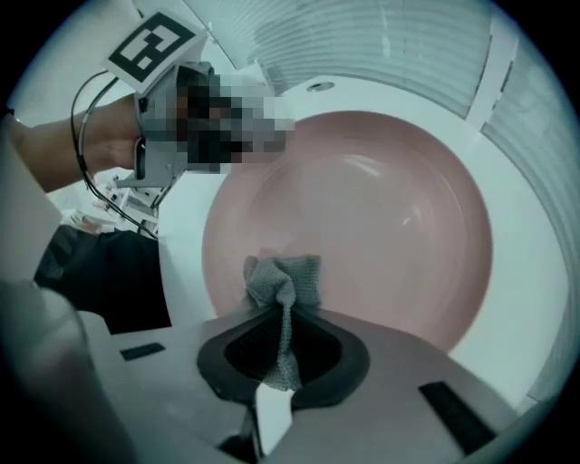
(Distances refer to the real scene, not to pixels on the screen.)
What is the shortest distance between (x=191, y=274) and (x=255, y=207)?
0.442 ft

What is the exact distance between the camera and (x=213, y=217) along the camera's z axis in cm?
14.5

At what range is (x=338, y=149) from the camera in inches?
5.53

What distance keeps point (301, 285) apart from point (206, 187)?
22.5 cm

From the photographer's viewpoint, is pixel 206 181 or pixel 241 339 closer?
pixel 241 339

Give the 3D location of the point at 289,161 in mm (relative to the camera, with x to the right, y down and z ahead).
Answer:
(-1, -90, 158)

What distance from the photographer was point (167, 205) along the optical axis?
0.857ft

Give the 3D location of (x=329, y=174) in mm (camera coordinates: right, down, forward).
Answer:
(44, -67, 144)

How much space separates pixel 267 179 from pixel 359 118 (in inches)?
5.06

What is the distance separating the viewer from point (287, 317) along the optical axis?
0.319 feet

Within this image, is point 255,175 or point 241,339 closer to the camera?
point 241,339

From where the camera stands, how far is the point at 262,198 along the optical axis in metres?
0.162

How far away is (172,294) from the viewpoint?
0.574ft

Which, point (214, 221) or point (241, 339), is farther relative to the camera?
point (214, 221)

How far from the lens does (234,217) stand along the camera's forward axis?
155 mm

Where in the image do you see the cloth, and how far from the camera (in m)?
(285,281), 0.108 m

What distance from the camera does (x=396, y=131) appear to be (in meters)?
0.100

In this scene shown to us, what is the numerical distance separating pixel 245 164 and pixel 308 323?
0.174m
